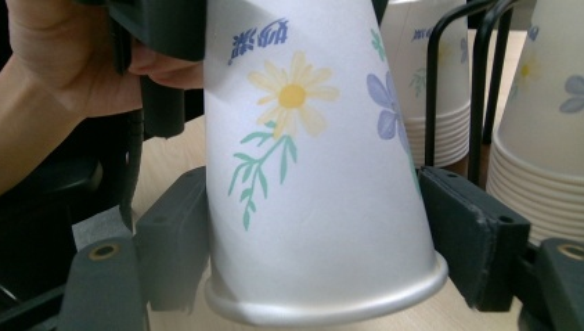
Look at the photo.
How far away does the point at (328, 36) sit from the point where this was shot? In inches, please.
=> 2.4
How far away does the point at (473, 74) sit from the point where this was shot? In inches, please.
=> 6.1
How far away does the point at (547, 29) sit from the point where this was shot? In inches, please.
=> 4.9
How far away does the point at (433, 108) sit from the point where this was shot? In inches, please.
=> 7.9
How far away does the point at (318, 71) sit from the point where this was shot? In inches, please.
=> 2.4
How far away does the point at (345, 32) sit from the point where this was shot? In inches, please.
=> 2.5
